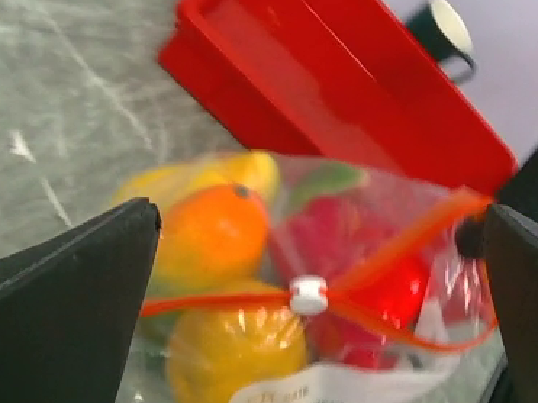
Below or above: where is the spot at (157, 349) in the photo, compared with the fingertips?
below
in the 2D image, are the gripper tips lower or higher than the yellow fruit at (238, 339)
higher
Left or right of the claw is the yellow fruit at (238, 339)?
left
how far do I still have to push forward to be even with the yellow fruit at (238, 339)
1.1 cm
